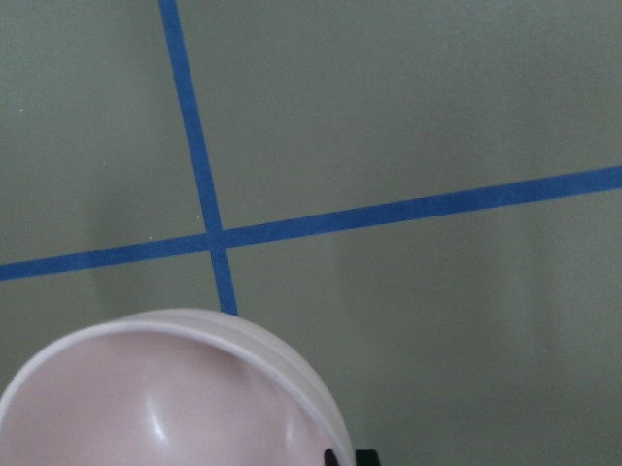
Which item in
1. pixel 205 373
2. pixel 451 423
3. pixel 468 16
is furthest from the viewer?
pixel 451 423

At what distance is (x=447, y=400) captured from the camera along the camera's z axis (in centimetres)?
22.4

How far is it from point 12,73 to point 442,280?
0.274 meters

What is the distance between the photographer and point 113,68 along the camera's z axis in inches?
9.85

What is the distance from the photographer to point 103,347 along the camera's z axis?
0.168m

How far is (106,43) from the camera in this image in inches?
9.83

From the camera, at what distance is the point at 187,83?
24.0 centimetres

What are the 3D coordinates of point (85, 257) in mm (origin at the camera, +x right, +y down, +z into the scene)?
(-135, 16, 267)

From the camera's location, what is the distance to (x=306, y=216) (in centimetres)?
23.2

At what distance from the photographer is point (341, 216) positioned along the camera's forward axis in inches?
8.96

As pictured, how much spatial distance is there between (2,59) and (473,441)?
341 mm

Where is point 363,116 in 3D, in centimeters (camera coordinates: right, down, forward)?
(2.6, -5.7, 22.0)

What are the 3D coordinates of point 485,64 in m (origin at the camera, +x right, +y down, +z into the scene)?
(0.080, -0.076, 0.205)

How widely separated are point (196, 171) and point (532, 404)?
206 millimetres

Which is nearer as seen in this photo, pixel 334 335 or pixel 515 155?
pixel 515 155

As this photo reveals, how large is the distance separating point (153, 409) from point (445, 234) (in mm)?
151

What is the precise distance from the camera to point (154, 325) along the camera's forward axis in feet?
0.518

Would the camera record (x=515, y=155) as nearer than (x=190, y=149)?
Yes

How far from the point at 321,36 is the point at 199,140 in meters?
0.083

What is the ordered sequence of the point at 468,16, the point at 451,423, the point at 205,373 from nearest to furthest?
the point at 205,373 → the point at 468,16 → the point at 451,423

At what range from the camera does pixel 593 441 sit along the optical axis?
0.209 m

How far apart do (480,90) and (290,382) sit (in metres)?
0.154
